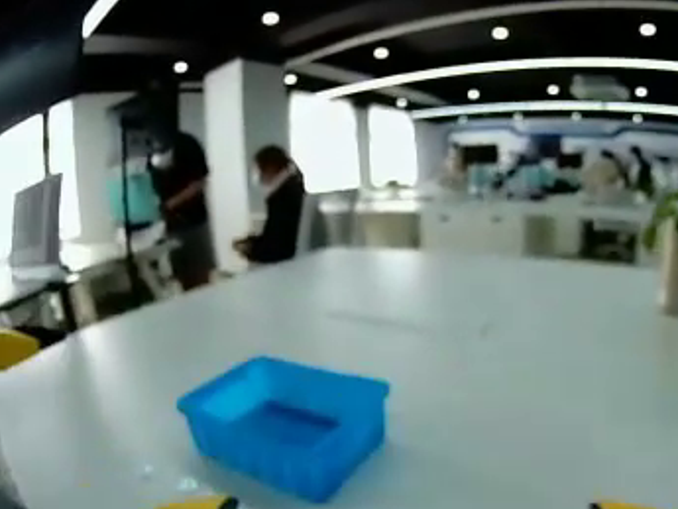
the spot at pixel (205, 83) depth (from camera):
4168 millimetres
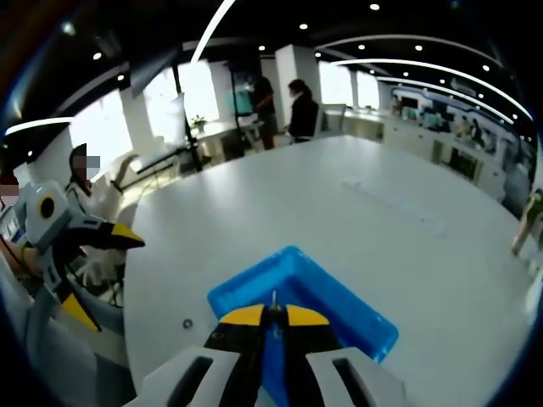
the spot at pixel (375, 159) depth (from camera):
609 millimetres
